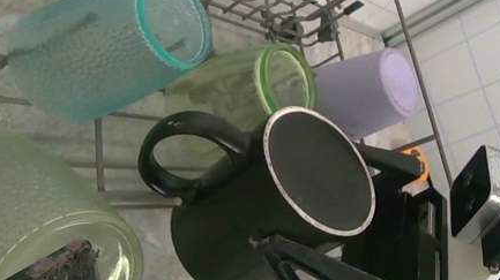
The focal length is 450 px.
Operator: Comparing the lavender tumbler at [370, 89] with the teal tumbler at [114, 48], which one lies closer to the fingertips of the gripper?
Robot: the teal tumbler
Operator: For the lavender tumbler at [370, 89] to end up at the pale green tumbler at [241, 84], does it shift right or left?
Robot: left
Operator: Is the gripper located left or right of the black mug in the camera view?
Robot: right
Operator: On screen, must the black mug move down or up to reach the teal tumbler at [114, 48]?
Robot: up
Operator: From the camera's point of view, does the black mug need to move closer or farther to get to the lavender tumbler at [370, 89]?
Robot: farther
